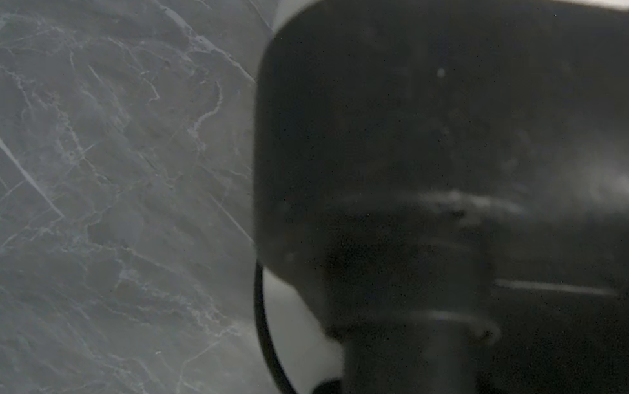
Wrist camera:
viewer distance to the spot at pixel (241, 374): 0.253 m
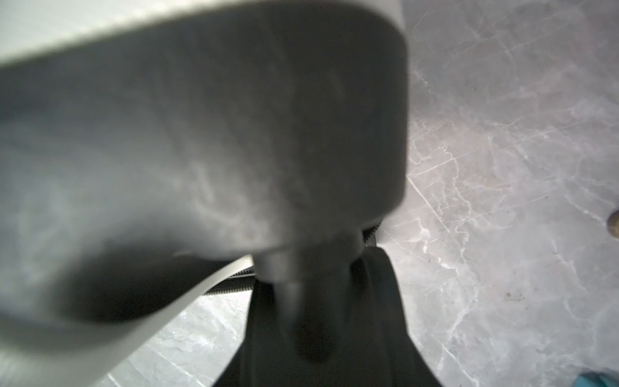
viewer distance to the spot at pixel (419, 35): 0.216 m
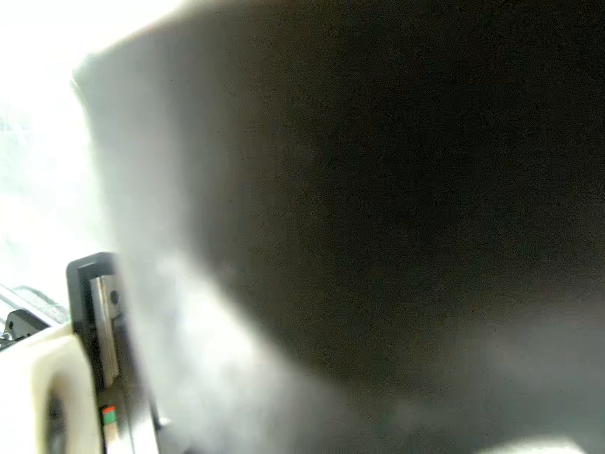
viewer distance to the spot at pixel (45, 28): 0.286 m
